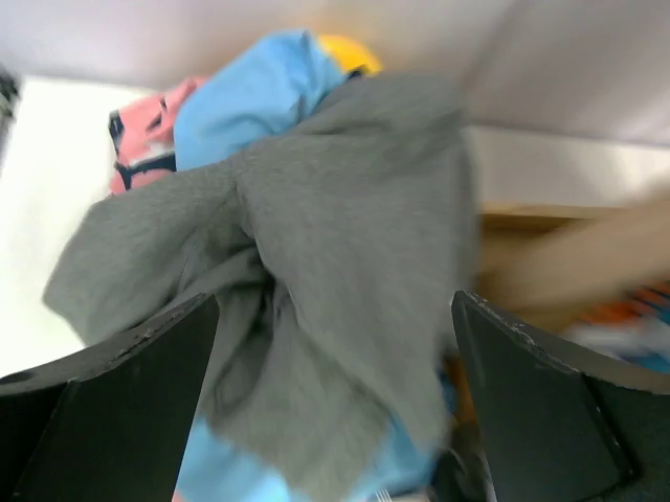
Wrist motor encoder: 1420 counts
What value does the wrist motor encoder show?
The wrist motor encoder shows 1420 counts.
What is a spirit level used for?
A spirit level is used to check whether a surface is perfectly horizontal or vertical.
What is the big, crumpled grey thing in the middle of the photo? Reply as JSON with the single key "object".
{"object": "piece of clothing"}
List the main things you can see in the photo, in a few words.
Grey, blue and pink fabric, black gripper fingers
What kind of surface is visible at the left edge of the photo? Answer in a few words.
A plain white surface
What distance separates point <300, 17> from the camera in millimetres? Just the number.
388
